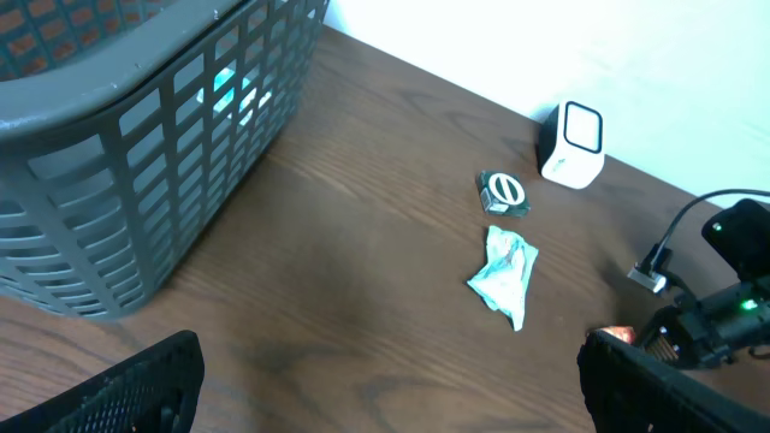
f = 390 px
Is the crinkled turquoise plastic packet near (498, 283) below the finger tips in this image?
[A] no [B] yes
[A]
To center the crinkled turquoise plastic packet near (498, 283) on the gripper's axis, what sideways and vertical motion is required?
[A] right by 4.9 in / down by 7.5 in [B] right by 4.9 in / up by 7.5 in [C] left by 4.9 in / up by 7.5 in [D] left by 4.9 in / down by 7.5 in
[A]
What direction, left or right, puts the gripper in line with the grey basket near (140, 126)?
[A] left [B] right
[A]
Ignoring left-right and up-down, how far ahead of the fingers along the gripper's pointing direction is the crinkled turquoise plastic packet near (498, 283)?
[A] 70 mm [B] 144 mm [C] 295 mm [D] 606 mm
[C]
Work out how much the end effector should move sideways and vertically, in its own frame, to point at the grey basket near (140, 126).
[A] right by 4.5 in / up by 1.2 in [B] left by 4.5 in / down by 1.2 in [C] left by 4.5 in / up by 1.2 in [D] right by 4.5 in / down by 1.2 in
[C]
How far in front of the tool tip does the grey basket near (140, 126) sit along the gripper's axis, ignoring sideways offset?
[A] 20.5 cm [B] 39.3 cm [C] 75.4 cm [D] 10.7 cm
[D]
